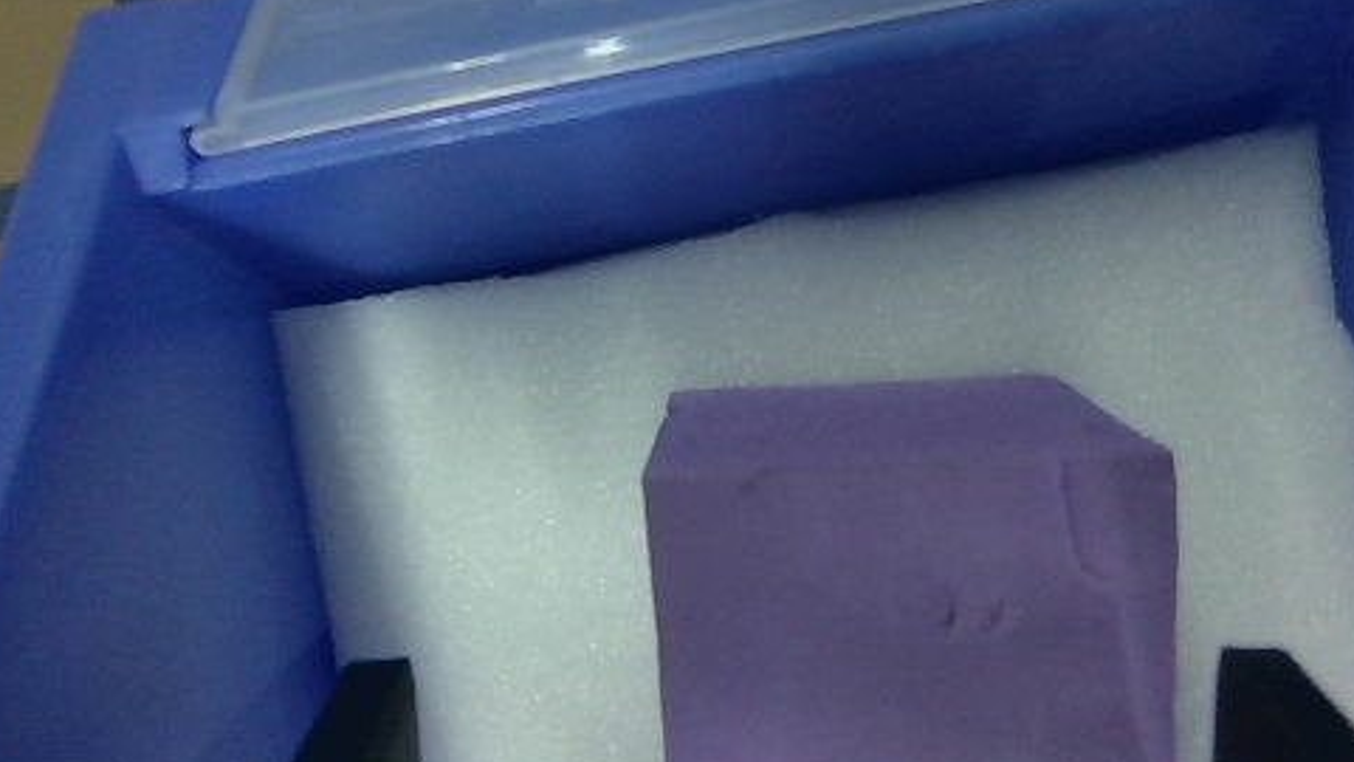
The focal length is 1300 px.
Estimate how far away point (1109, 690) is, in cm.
14.5
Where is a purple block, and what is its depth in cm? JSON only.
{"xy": [912, 579], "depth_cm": 14.6}
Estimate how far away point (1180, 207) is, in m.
0.204
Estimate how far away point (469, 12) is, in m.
0.180
